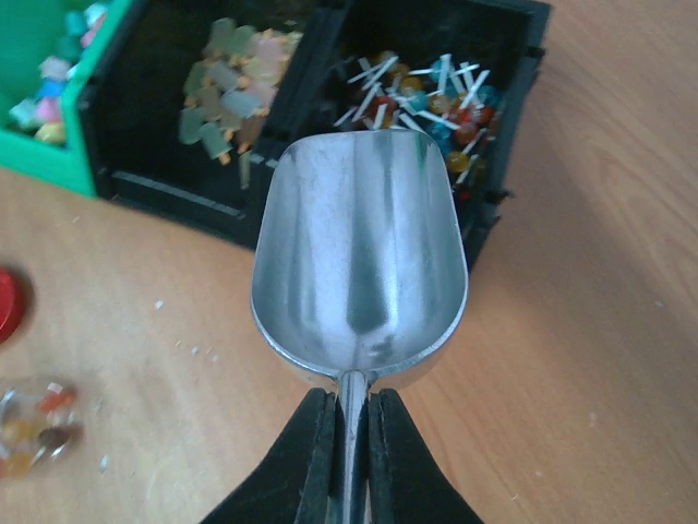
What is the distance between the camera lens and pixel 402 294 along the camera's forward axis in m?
0.116

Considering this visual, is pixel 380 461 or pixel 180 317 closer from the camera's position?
pixel 380 461

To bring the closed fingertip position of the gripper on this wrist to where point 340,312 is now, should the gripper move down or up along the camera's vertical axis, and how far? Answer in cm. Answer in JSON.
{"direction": "up", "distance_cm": 2.0}

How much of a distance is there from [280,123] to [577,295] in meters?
0.212

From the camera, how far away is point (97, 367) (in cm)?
28.5

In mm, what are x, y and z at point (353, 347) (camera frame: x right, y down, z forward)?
(1, 22, 109)

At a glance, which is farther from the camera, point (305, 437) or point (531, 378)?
point (531, 378)

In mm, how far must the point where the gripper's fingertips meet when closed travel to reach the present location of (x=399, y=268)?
42

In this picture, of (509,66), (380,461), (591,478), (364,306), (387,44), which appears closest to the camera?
(380,461)

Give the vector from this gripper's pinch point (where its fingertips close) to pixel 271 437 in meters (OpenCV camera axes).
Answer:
(-0.050, 0.076, 0.171)

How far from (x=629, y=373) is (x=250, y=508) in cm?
28.2

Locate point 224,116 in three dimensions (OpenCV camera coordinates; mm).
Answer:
(-93, -108, 316)

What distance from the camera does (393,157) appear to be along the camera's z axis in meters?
0.138

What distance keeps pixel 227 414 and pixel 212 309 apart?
69 mm

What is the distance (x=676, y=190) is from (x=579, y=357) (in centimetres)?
13.5

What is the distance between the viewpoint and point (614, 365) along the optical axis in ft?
0.861

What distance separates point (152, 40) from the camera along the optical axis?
0.269 metres

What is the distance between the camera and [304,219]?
0.424ft

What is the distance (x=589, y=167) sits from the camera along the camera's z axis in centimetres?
29.5

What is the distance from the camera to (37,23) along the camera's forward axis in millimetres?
314

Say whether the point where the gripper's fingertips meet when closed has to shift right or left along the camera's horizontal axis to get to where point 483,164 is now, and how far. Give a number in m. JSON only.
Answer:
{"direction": "right", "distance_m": 0.072}

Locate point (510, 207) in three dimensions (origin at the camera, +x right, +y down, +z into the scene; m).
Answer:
(0.110, -0.036, 0.291)

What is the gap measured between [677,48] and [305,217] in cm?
34.6

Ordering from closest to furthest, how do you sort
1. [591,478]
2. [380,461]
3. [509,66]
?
[380,461] < [591,478] < [509,66]

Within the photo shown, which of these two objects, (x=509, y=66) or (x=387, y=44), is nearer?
(x=509, y=66)

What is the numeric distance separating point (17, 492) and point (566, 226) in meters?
0.395

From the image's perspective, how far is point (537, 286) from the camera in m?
0.278
